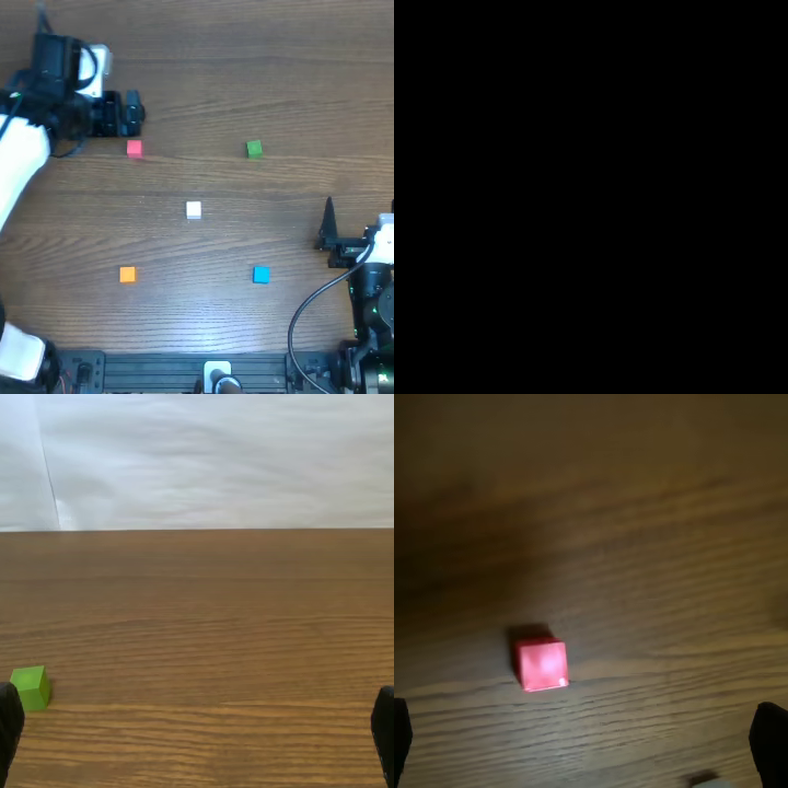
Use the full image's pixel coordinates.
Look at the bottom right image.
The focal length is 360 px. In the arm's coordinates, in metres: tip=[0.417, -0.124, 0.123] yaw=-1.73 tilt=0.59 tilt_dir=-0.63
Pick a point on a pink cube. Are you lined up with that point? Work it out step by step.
Pink cube: at (539, 663)
Going straight down, the gripper lands at: (524, 664)
Error right in the picture: about 0.008 m
Error up in the picture: about 0.000 m
Picture right, in the arm's axes = (cos(yaw), sin(yaw)) = (cos(-1.73), sin(-1.73)) = (-0.159, -0.987)
Picture up, in the arm's axes = (-sin(yaw), cos(yaw)) = (0.987, -0.159)
Move = error right * picture right + error up * picture up = 0.008 * (-0.159, -0.987) + 0.000 * (0.987, -0.159) = (-0.001, -0.008) m
Target = tip + move = (0.417, -0.124) + (-0.001, -0.008) = (0.416, -0.132) m
Length of the move = sqrt((-0.001)^2 + (-0.008)^2) = 0.008 m
Lined up (within 0.02 m)? 0.008 < 0.02, so yes
